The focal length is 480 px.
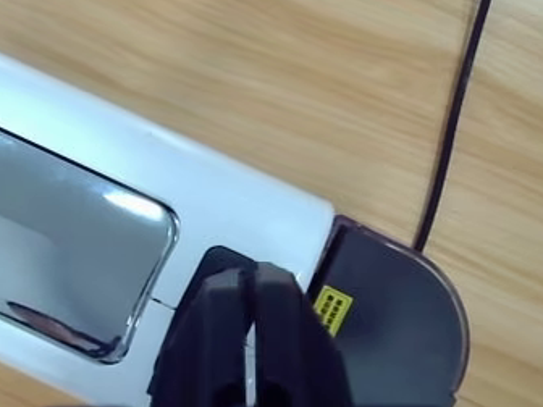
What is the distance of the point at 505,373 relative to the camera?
34.1 centimetres

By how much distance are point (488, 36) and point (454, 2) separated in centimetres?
3.4

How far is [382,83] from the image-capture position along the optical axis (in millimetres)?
371

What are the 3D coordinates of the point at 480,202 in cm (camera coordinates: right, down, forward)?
(14.9, 0.1, 35.9)

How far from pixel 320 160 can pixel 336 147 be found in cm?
1.5

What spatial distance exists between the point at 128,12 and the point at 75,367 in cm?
31.4

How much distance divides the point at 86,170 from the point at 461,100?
298 millimetres

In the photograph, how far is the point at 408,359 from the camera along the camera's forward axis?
179 millimetres

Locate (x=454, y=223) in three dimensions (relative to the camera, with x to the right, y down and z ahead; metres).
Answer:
(0.131, 0.015, 0.357)

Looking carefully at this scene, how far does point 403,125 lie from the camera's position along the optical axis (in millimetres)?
367

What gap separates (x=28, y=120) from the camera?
0.480 ft

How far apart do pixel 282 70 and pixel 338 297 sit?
0.232m

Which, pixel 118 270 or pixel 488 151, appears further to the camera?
pixel 488 151

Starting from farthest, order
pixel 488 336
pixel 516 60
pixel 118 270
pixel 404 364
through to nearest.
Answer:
pixel 516 60 > pixel 488 336 > pixel 404 364 > pixel 118 270

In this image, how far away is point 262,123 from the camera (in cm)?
36.8

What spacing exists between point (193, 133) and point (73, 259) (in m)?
0.245

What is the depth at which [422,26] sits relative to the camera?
0.377 metres

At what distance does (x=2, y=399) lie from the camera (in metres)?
0.338

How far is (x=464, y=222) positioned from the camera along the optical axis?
1.171ft

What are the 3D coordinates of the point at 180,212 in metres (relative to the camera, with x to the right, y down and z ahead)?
(-0.026, 0.003, 0.139)

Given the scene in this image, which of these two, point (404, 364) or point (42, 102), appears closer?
point (42, 102)

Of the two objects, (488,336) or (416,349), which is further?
(488,336)

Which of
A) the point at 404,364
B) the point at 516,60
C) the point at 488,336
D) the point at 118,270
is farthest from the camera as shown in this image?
the point at 516,60
